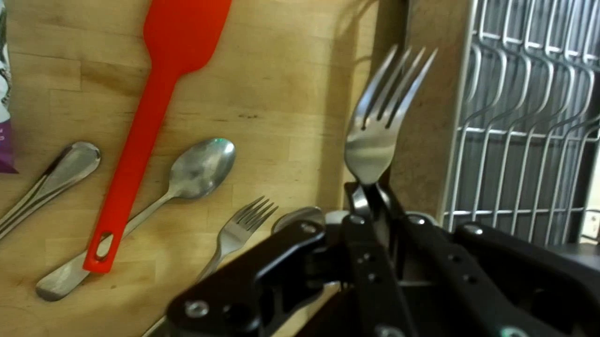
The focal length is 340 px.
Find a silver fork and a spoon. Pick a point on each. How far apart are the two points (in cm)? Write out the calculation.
Silver fork: at (382, 106), depth ≈ 16.1 cm
Spoon: at (200, 167), depth ≈ 29.7 cm
Offset across the image ≈ 12.8 cm
Depth offset = 29.7 - 16.1 = 13.6 cm
Straight-line distance = √(offset across the image² + depth offset²) = √(12.8² + 13.6²) = 18.7 cm
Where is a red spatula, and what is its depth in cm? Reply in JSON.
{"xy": [184, 24], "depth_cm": 27.7}
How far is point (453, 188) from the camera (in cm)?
35.1
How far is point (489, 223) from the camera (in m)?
0.377
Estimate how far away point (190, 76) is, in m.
0.289
